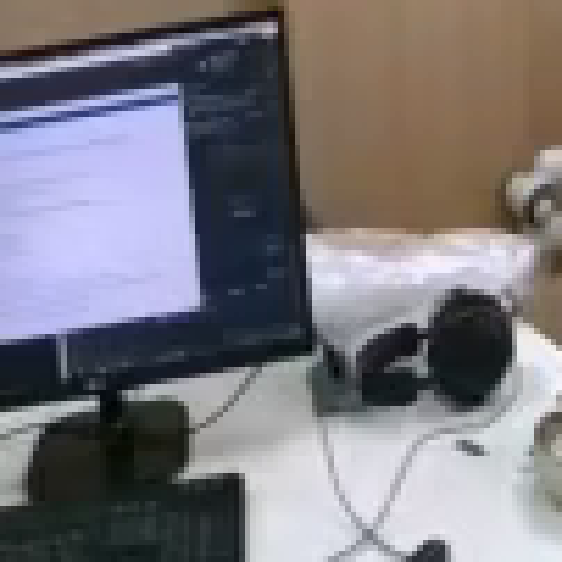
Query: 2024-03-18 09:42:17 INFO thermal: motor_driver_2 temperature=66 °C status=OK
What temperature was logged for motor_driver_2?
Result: 66 °C
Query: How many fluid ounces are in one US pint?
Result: 16 fluid ounces
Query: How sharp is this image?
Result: It is blurry and low in detail, so the text on the screen can't be read.
Query: distance the monitor at 86,208 and pixel 191,381
Result: Somewhere around 11.5 in.
Query: whats closer to the camera pixel 286,470 or pixel 520,147
Result: That's pixel 286,470.
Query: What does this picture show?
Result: A white desk with a monitor, a black keyboard, a pair of black headphones and some cables, next to a wood-toned surface.
